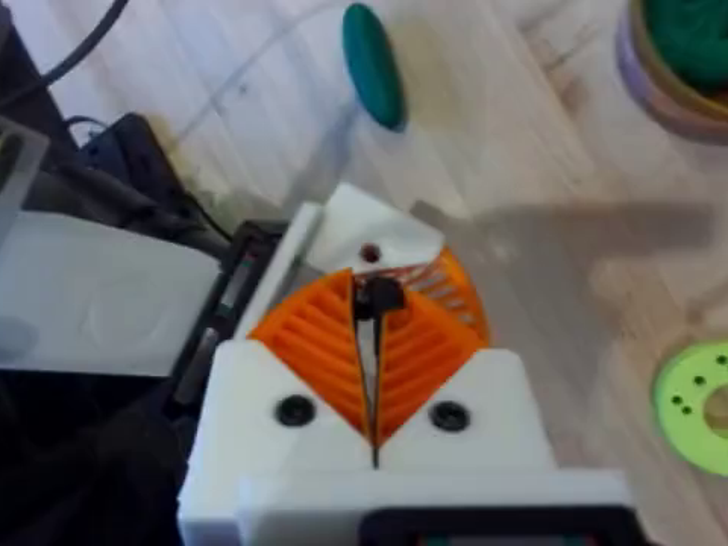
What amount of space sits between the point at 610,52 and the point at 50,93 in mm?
460

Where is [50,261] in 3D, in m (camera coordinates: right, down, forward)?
(-0.107, -0.004, 0.189)

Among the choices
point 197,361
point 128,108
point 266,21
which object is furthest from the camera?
point 128,108

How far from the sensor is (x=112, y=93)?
1.548ft

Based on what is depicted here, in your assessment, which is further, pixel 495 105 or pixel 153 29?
pixel 153 29

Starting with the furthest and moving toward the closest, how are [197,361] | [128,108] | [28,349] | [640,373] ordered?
[128,108], [640,373], [197,361], [28,349]

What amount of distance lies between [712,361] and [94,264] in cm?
36.5

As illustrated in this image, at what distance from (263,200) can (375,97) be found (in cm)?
12.6

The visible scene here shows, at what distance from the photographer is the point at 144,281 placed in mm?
217

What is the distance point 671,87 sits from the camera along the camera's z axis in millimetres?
288

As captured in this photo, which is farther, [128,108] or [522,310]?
[128,108]

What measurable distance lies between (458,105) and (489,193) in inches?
2.66

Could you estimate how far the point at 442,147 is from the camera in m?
0.41

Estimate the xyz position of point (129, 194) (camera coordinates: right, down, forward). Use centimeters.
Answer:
(-11.9, -4.0, 28.1)

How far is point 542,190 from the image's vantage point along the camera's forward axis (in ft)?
1.29

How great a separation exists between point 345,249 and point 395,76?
0.20 meters

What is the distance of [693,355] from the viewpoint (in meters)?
0.36

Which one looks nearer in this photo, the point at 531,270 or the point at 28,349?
the point at 28,349

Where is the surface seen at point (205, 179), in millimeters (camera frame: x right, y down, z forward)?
(-131, -77, 458)

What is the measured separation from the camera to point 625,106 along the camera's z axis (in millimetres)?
374

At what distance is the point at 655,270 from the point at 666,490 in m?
0.15

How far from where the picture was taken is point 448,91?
402 millimetres

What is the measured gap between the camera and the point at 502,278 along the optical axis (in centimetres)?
40.5
